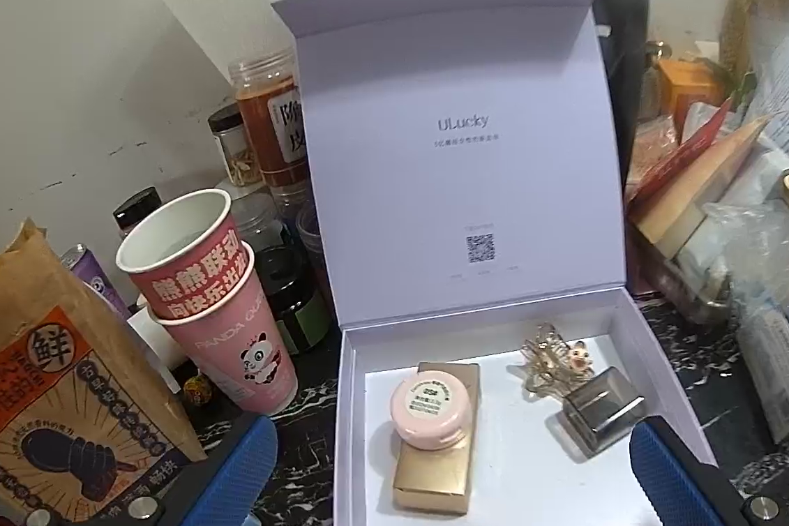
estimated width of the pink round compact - 48 millimeters
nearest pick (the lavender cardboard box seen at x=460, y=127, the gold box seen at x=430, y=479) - the gold box
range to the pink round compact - 253 millimeters
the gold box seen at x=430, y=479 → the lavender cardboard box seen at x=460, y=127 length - 232 millimeters
